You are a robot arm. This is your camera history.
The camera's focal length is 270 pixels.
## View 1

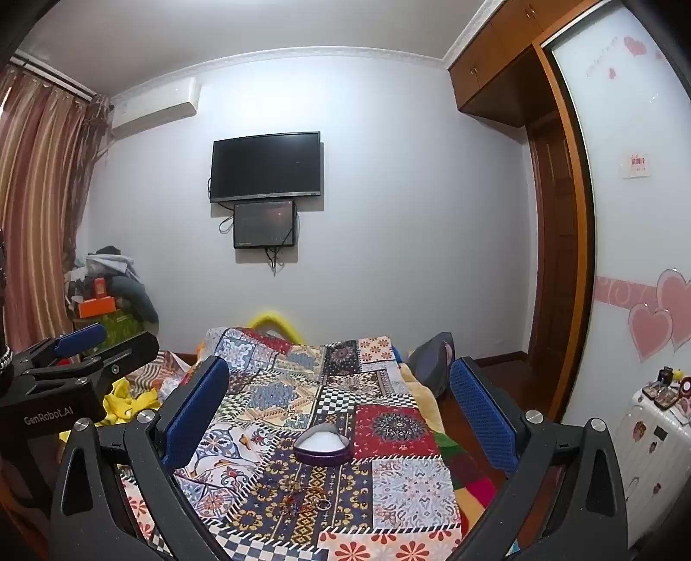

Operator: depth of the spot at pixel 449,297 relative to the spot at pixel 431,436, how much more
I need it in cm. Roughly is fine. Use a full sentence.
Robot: The depth of the spot at pixel 449,297 minus the depth of the spot at pixel 431,436 comes out to 135 cm.
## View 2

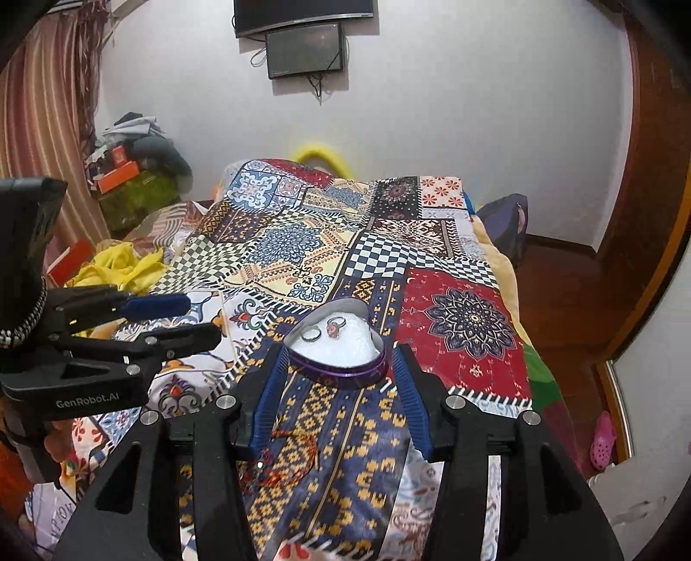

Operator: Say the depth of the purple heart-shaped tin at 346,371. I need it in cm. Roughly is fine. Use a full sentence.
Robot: From the viewpoint of this photo, the purple heart-shaped tin at 346,371 is 23 cm away.
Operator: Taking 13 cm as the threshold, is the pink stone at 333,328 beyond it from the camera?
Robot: Yes.
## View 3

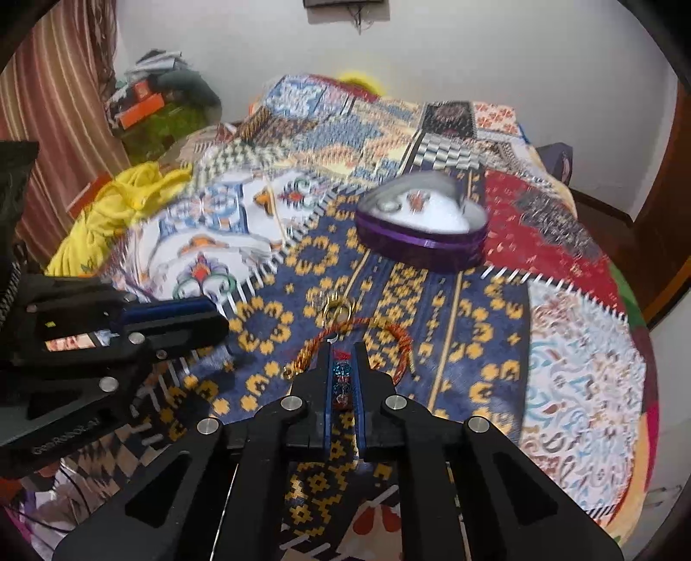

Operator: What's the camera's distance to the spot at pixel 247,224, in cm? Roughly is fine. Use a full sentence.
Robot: Judging by eye, the spot at pixel 247,224 is 24 cm from the camera.
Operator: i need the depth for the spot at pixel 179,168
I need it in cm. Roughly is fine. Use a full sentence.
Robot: Judging by eye, the spot at pixel 179,168 is 83 cm from the camera.
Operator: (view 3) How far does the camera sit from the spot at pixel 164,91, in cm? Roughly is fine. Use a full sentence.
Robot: The distance between the lens and the spot at pixel 164,91 is 99 cm.
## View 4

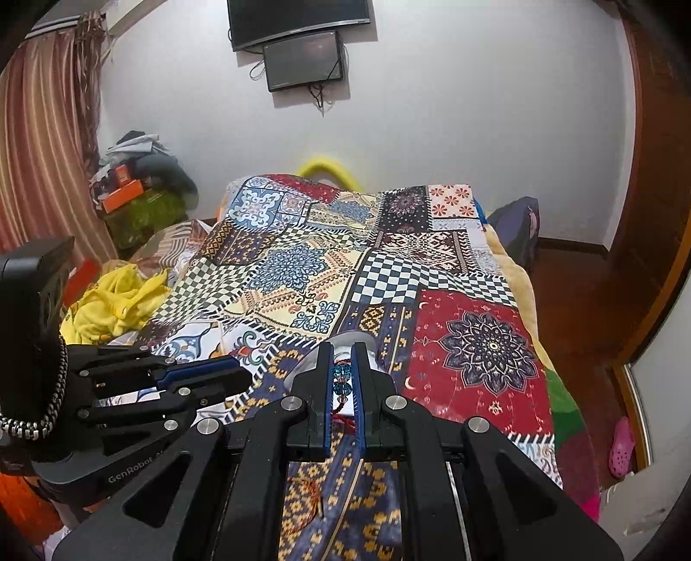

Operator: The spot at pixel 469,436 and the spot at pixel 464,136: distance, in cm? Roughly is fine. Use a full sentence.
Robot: In the real scene, the spot at pixel 469,436 and the spot at pixel 464,136 are separated by 147 cm, point to point.
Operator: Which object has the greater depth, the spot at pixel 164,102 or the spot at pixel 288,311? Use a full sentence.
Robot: Seen from the camera, of the spot at pixel 164,102 and the spot at pixel 288,311 the further one is the spot at pixel 164,102.
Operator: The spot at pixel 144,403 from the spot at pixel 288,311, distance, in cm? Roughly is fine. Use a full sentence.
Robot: The 3D distance between the spot at pixel 144,403 and the spot at pixel 288,311 comes to 26 cm.
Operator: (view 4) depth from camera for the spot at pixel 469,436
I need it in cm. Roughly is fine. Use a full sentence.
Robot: The camera's distance to the spot at pixel 469,436 comes out to 6 cm.
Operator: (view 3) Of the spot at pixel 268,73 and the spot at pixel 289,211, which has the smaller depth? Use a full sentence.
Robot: Of the spot at pixel 268,73 and the spot at pixel 289,211, nearest the camera position is the spot at pixel 289,211.
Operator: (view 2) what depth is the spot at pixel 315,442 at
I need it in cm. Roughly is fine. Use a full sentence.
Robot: The range from the camera to the spot at pixel 315,442 is 20 cm.
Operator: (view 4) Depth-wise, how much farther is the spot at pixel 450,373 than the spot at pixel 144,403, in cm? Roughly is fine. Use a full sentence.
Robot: The camera's distance to the spot at pixel 450,373 is greater than its distance to the spot at pixel 144,403 by 14 cm.
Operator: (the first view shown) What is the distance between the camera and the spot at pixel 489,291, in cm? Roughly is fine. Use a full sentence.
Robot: The z-distance from the camera to the spot at pixel 489,291 is 180 cm.
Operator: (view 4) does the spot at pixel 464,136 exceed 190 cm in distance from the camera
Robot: No.
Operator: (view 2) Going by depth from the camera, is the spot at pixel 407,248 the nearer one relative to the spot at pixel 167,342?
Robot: No.
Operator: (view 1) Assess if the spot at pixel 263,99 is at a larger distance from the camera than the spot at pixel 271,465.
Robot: Yes.
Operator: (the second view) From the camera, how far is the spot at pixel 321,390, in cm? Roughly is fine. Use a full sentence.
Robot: The spot at pixel 321,390 is at a depth of 24 cm.
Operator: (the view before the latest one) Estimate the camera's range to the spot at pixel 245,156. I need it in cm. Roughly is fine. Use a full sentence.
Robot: The camera sees the spot at pixel 245,156 at a depth of 49 cm.
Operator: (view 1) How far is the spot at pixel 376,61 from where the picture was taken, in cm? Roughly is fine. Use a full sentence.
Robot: From where the picture was taken, the spot at pixel 376,61 is about 151 cm away.
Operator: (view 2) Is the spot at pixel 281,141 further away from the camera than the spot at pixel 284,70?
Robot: Yes.
